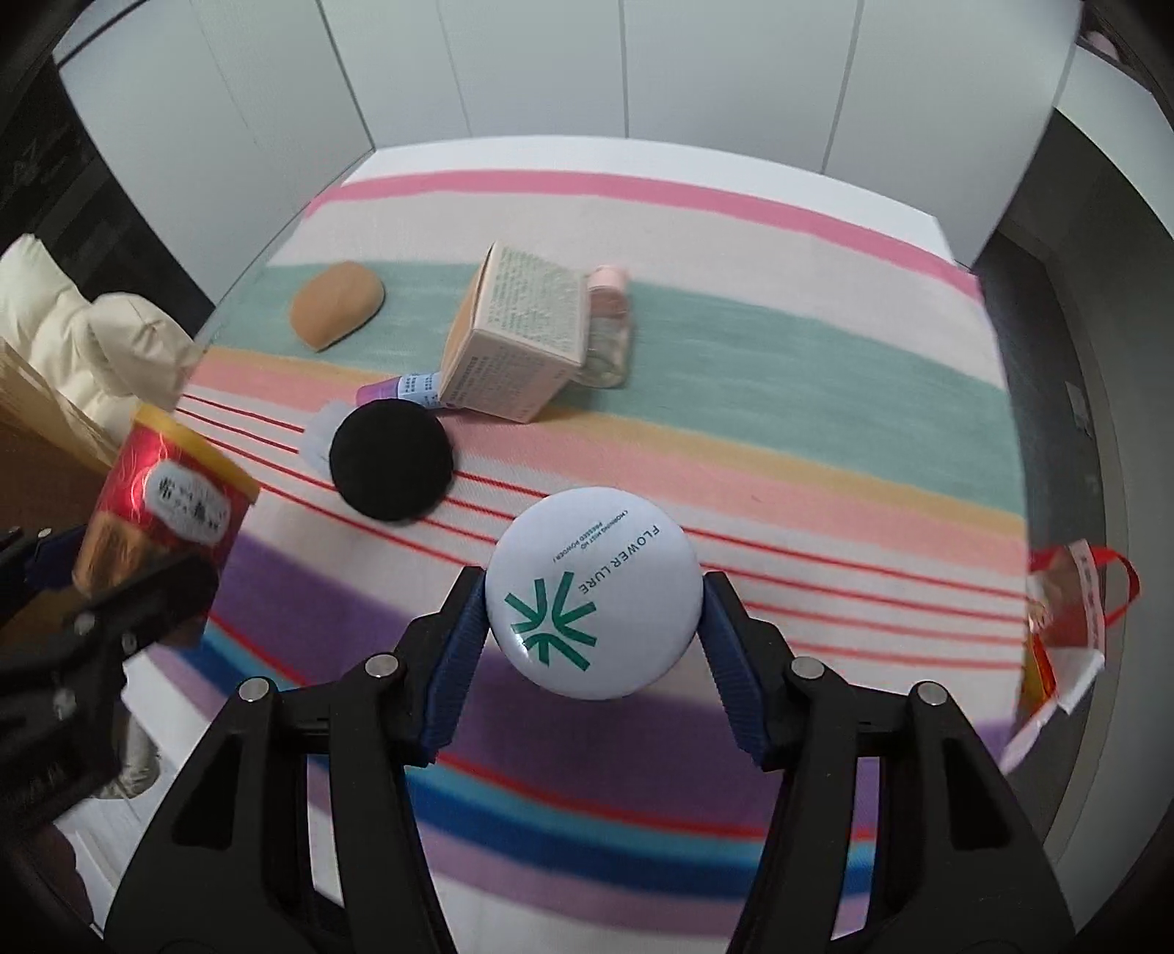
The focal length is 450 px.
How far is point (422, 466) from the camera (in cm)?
17.9
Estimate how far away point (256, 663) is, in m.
0.161
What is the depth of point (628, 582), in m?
0.106
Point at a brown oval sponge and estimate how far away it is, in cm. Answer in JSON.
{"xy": [340, 299], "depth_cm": 23.2}
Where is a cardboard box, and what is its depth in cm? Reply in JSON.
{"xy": [515, 343], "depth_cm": 15.0}
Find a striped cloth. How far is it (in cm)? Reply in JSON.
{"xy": [813, 409], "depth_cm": 19.4}
